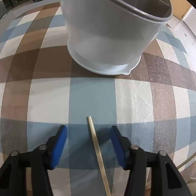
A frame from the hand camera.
The estimated distance from the checked tablecloth located at (x=49, y=98) to the spot at (x=151, y=117) is 5.9 in.
The estimated distance from the white divided utensil holder located at (x=109, y=33) to the pale wooden chopstick located at (x=98, y=154) is 5.1 in.
The estimated distance from the spot at (x=35, y=36) to the spot at (x=39, y=41) is 0.9 in.
The estimated distance from the spot at (x=72, y=167) to the spot at (x=39, y=150) is 2.6 in.
The estimated distance from the spot at (x=29, y=84) to the spot at (x=132, y=80) is 6.2 in.
The z-distance from the camera to the spot at (x=39, y=150) is 2.5 in.
